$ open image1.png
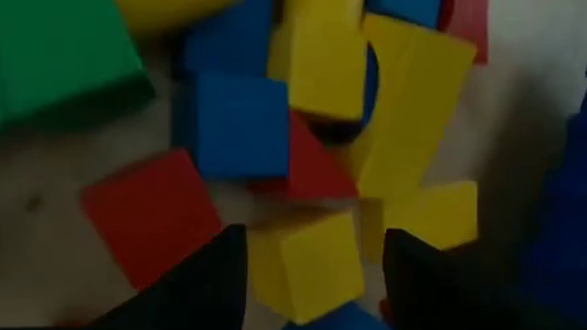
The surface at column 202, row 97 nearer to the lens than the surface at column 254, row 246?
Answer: yes
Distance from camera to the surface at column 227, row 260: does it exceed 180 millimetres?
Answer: no
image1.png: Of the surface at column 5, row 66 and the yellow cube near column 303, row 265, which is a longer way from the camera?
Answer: yellow cube near column 303, row 265
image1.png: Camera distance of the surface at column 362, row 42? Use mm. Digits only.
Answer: 148
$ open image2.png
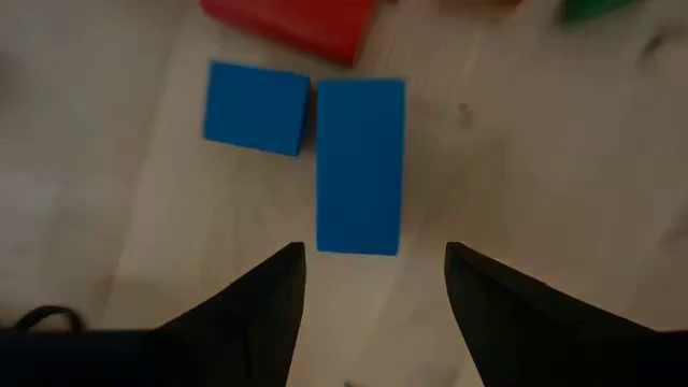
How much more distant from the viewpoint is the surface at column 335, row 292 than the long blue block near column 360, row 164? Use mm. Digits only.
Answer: 40
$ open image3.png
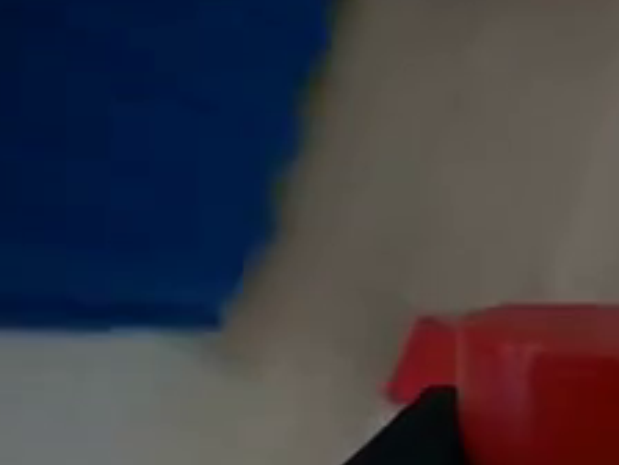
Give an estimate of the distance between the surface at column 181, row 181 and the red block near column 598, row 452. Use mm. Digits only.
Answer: 183
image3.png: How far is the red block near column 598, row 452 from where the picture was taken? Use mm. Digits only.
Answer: 71
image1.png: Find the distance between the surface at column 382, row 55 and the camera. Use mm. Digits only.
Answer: 148
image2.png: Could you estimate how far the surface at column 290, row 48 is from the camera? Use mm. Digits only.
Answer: 141
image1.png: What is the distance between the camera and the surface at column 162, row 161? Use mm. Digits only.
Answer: 113
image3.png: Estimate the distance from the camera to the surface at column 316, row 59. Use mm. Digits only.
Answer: 288
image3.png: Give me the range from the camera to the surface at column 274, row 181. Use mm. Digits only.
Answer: 287
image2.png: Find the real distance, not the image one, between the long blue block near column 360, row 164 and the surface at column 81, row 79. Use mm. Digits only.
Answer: 140
